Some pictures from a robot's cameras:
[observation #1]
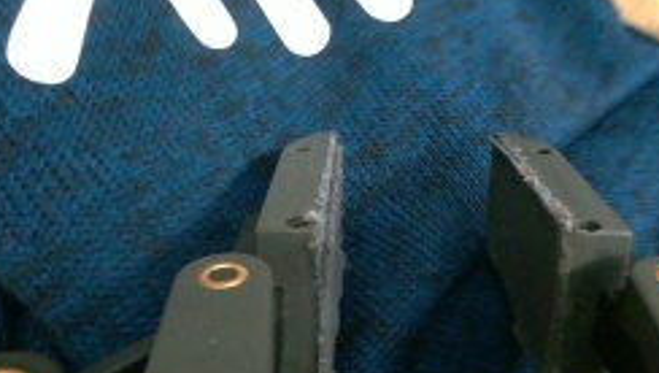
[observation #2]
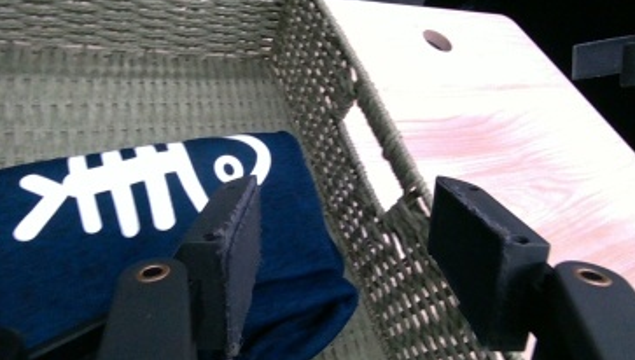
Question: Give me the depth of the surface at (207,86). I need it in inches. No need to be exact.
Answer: 14 in

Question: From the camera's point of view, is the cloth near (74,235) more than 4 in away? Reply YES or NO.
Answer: YES

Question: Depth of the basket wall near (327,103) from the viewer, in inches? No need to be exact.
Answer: 12 in

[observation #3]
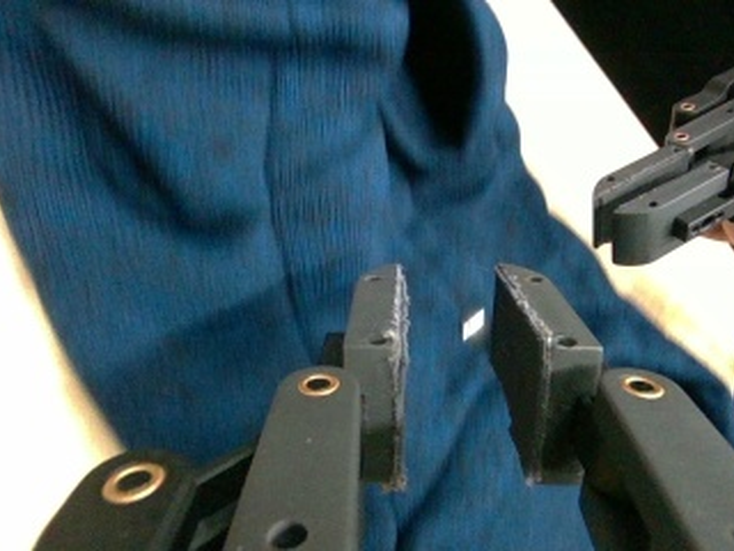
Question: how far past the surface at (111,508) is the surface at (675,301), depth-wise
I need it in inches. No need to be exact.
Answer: 9 in

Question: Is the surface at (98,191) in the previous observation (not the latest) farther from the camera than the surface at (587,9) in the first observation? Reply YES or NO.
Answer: YES

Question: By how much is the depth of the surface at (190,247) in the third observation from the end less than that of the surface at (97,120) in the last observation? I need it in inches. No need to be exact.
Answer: 2 in

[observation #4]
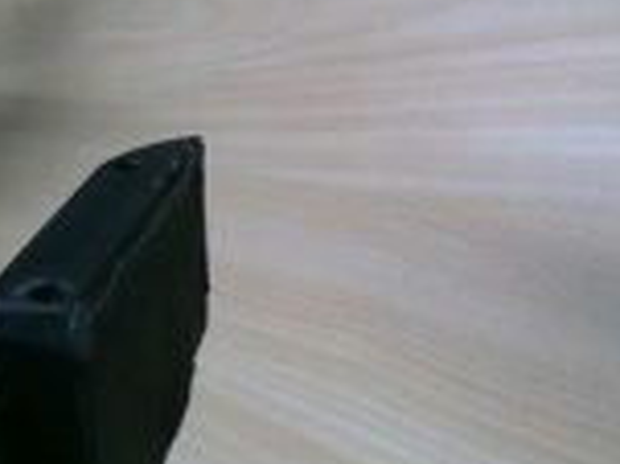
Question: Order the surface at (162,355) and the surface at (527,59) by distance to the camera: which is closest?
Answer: the surface at (162,355)

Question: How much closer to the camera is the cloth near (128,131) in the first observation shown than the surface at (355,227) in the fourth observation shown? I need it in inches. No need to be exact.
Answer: 4 in

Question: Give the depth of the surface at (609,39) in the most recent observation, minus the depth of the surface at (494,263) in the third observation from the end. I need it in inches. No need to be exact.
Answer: 4 in

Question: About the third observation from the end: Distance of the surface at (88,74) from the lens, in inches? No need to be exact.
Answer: 13 in

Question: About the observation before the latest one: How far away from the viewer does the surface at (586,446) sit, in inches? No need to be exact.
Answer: 3 in

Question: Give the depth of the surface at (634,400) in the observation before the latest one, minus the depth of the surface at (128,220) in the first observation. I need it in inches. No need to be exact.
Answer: -1 in

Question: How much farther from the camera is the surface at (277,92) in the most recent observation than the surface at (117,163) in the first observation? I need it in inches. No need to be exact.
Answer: 6 in

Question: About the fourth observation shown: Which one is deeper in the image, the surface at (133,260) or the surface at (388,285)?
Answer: the surface at (388,285)

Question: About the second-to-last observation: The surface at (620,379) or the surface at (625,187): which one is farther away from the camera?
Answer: the surface at (625,187)

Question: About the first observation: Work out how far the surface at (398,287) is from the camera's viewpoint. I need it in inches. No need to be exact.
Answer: 4 in

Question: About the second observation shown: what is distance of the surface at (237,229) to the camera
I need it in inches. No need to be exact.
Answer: 3 in

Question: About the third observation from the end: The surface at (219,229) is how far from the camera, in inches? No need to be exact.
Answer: 3 in

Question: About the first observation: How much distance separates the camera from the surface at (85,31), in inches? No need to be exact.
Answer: 4 in

